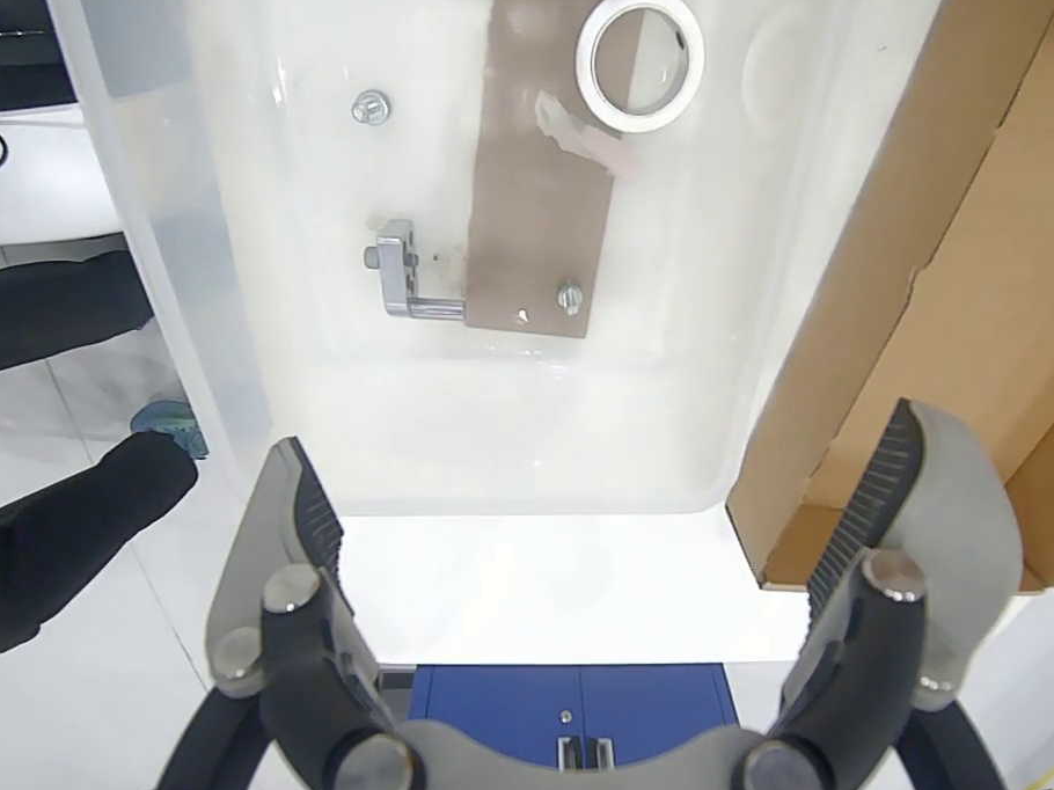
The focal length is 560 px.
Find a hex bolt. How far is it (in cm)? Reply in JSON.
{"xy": [372, 104], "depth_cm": 20.9}
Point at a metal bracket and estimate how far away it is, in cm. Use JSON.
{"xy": [403, 282], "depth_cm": 23.5}
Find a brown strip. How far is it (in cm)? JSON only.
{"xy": [562, 50], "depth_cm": 21.3}
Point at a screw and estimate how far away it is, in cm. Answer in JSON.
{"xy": [569, 294], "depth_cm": 26.8}
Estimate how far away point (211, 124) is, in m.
0.214
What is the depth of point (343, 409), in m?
0.298
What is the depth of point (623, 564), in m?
0.398
